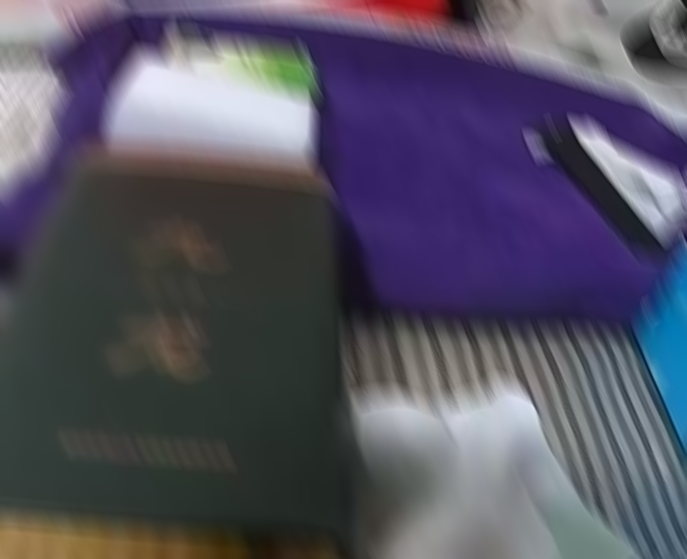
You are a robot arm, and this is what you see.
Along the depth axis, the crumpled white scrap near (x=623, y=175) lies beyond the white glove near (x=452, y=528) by 9 inches.
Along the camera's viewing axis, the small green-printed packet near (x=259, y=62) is 12 inches out.
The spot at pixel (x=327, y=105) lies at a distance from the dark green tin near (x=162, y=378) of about 10 inches.
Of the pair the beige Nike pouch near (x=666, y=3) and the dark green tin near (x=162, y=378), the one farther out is the beige Nike pouch.
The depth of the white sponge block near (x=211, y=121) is 10 inches.
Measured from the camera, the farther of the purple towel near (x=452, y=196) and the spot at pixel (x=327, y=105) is the spot at pixel (x=327, y=105).
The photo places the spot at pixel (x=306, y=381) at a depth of 5 inches.
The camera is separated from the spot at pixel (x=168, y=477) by 4 inches.
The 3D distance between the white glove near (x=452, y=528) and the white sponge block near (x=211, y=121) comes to 7 inches.
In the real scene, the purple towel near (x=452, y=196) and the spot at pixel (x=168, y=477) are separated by 9 inches, point to point.
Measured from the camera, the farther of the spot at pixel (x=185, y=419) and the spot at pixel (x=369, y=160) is the spot at pixel (x=369, y=160).
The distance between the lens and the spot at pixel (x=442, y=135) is 14 inches.
